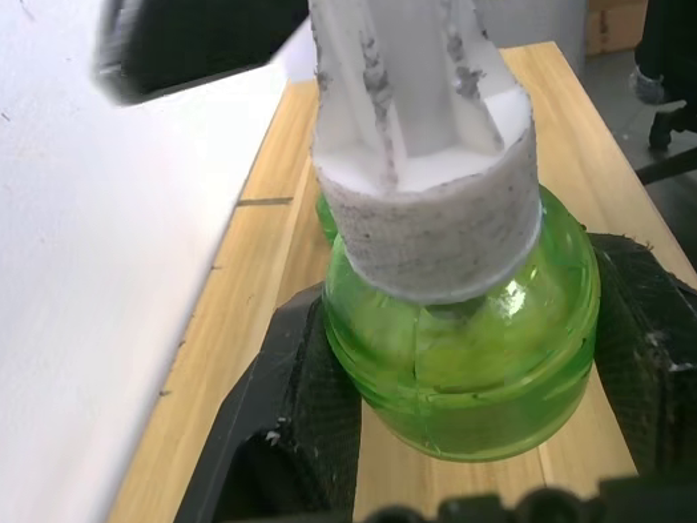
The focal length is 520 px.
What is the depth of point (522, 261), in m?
0.066
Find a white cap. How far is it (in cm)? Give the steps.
Pixel: (426, 149)
Opposite edges: (318, 117), (529, 103)
Apparent size = √((529 − 318)² + (117 − 103)²) = 211 px
Physical size ≈ 2.4 cm
Depth = focal length × physical size ÷ apparent size = 520 × 2.4 ÷ 211 = 5.9 cm
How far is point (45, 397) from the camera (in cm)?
25.8
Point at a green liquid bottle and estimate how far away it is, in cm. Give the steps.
Pixel: (476, 379)
Opposite edges: (344, 365), (597, 306)
Apparent size = √((597 − 344)² + (365 − 306)²) = 260 px
Physical size ≈ 3.7 cm
Depth = focal length × physical size ÷ apparent size = 520 × 3.7 ÷ 260 = 7.4 cm
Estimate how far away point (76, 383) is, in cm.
27.6
